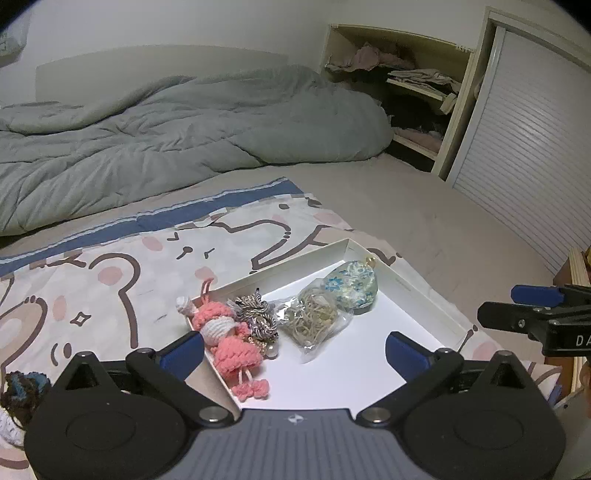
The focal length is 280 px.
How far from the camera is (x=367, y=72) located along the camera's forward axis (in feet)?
3.393

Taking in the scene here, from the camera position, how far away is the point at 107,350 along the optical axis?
0.951 ft

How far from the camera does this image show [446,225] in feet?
2.438

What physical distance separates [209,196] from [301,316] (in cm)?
41.8

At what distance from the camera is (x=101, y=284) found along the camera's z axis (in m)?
0.361

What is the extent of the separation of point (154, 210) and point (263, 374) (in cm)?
44.2

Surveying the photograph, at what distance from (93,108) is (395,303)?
1030mm

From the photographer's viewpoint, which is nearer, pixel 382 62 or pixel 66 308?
pixel 66 308

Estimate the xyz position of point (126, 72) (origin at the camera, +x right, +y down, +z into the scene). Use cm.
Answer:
(-63.8, -74.6, 69.5)

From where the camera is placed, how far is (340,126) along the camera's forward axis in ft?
3.106

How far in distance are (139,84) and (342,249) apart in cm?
92.5

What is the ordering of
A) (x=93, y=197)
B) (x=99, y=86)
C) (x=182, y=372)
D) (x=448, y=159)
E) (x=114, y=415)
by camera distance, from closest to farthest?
(x=114, y=415) → (x=182, y=372) → (x=93, y=197) → (x=99, y=86) → (x=448, y=159)

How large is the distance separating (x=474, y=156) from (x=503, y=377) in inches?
45.24

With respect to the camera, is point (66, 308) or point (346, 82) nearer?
point (66, 308)

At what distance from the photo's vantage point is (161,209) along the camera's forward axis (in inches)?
21.74

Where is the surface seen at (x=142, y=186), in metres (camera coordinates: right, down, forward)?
(-0.374, -0.203, 0.577)

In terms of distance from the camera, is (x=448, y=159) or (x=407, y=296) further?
(x=448, y=159)

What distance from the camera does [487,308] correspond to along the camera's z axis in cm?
15.3

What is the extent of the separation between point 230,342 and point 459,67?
4.909 ft

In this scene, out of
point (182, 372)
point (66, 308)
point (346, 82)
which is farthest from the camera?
point (346, 82)

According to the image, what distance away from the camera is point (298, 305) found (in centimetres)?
36.6

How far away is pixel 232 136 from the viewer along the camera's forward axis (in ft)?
2.325

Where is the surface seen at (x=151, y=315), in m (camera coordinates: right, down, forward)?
(-0.203, 0.065, 0.350)
